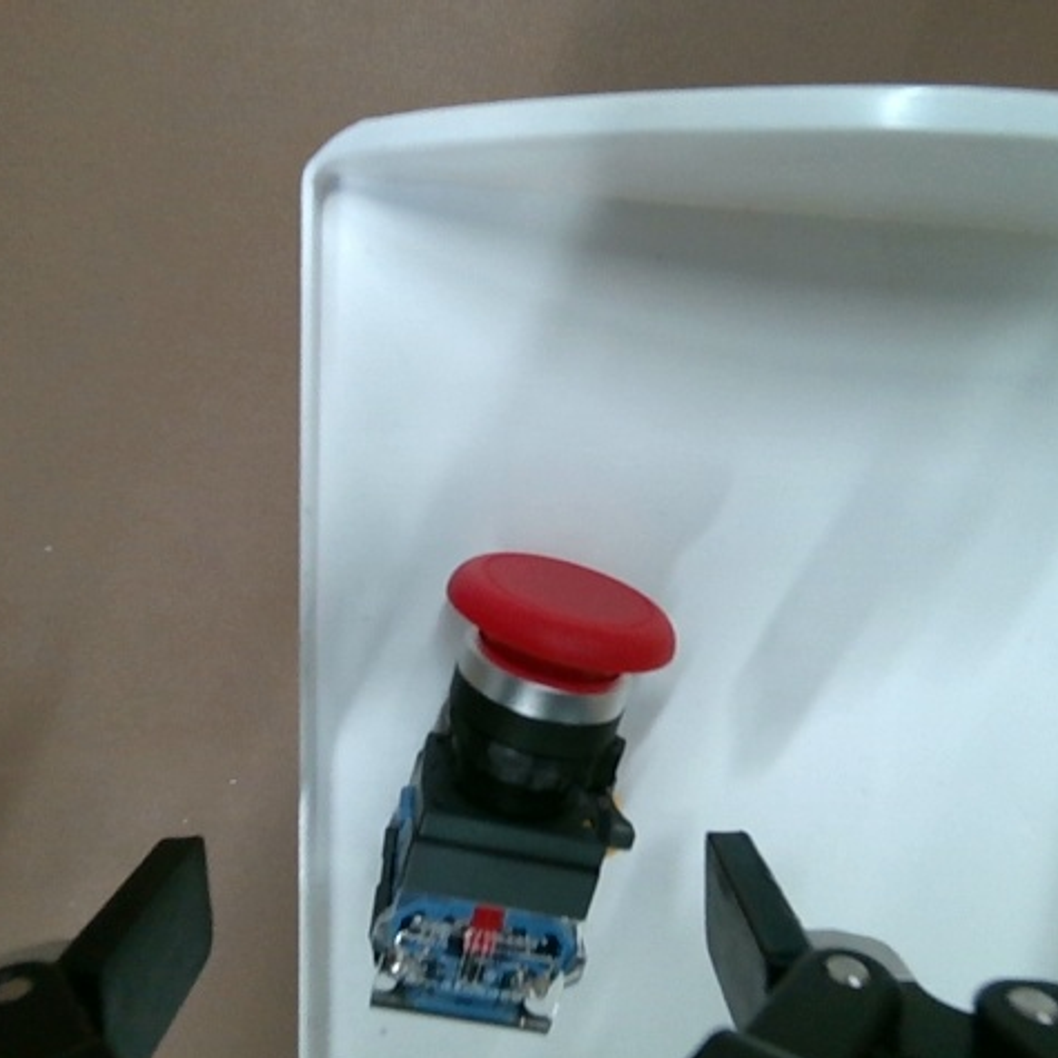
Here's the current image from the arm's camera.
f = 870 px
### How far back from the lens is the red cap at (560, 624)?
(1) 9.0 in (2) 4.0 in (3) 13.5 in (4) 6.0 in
4

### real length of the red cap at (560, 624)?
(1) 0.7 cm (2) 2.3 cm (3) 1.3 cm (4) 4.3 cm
4

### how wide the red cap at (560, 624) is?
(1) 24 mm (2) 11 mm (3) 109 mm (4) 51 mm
1

